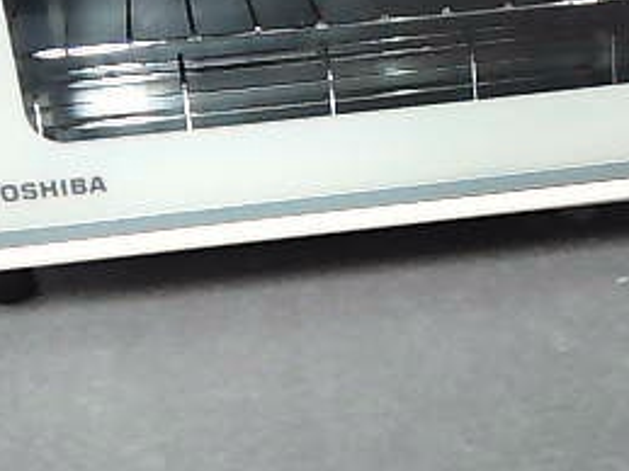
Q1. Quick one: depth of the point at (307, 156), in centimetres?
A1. The point at (307, 156) sits about 39.3 cm away.

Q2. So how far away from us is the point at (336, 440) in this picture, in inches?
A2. Approximately 13.2 in.

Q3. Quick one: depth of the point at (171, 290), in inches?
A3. Roughly 16.6 in from the viewpoint.

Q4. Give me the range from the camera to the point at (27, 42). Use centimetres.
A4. Estimated at 36.1 cm.

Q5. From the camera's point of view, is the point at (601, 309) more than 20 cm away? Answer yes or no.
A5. yes

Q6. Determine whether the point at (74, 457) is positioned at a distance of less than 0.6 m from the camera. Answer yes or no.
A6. yes

